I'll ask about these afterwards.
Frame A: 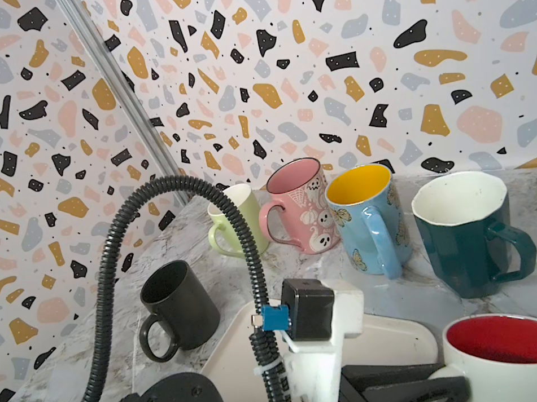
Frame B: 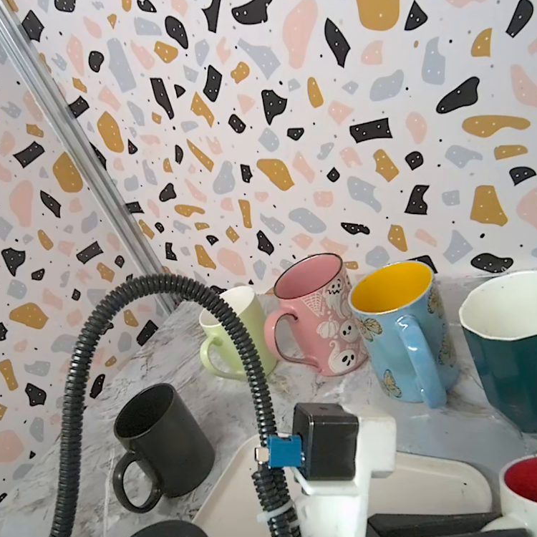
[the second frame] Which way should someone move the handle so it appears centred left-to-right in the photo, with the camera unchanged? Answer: left
